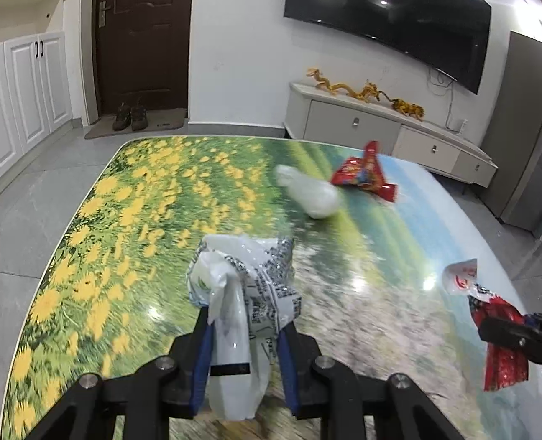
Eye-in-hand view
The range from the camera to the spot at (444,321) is 7.5 in.
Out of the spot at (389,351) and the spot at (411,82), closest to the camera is the spot at (389,351).
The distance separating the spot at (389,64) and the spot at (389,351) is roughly 69.4 in.
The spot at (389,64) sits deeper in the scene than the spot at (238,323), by 48.7 in.
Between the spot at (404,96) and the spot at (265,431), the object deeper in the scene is the spot at (404,96).
